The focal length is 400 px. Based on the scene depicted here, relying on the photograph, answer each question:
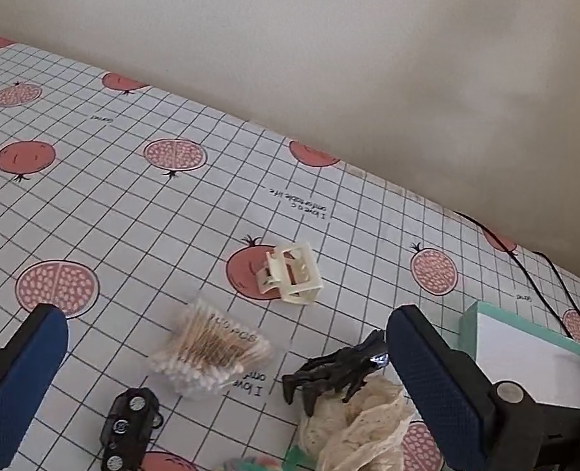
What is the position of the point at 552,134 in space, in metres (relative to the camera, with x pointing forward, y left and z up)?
(0.473, -0.385, 0.130)

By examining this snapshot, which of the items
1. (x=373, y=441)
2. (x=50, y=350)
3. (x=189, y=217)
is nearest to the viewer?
(x=50, y=350)

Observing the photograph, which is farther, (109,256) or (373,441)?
(109,256)

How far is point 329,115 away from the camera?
0.564 metres

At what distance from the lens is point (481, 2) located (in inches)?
15.56

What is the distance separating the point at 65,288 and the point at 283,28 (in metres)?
0.426

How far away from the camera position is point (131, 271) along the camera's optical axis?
321mm

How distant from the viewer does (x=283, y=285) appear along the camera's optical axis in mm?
335

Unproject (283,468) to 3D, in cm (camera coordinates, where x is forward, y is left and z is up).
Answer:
(25.3, -0.1, -16.6)

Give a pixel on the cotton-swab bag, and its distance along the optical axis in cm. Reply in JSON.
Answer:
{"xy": [210, 348], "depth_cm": 26.6}

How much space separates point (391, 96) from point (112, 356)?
46.4 centimetres

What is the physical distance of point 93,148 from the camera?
0.405 meters

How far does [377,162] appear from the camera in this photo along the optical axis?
0.590 meters

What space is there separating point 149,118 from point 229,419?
1.227ft

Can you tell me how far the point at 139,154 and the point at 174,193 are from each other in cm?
7.2

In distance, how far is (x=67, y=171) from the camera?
37.1cm

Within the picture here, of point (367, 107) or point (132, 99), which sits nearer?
point (132, 99)

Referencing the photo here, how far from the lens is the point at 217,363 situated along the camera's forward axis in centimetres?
25.8

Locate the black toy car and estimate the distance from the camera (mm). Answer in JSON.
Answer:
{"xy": [129, 430], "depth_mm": 212}
